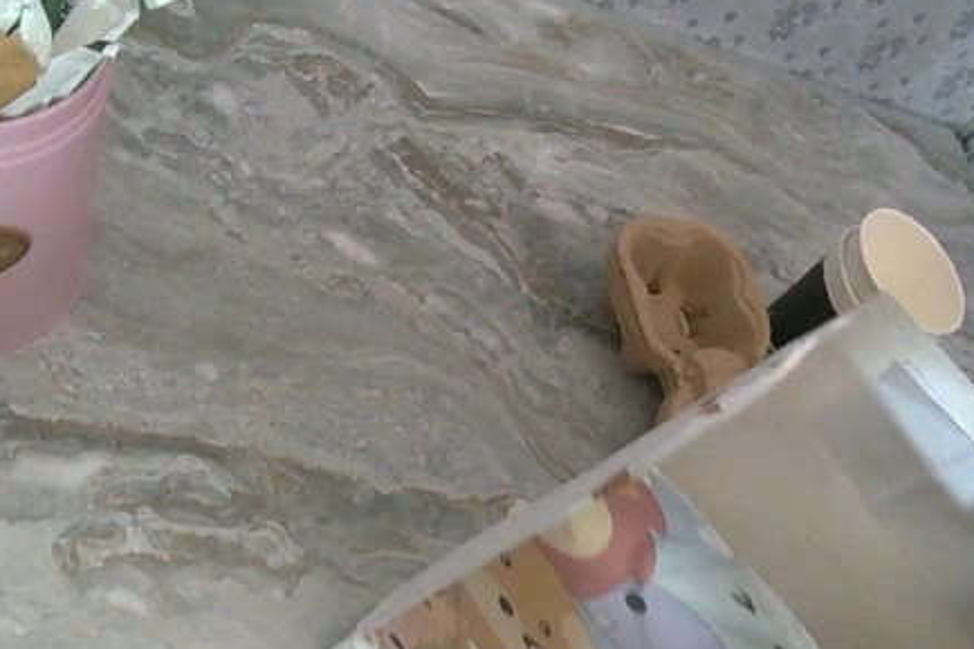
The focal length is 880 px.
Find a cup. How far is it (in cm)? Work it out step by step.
Location: (887, 257)
Edges: (797, 282), (955, 267)
Size in pixels = √((955 - 797)² + (282 - 267)²) = 159 px
Actual size ≈ 9.9 cm
Distance from the camera = focal length × actual size / size in pixels = 880 × 9.9 / 159 = 54.8 cm
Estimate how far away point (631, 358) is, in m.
0.54
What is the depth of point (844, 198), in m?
0.77
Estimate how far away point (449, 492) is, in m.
0.47
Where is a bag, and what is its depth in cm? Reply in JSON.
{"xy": [847, 483], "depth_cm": 30.8}
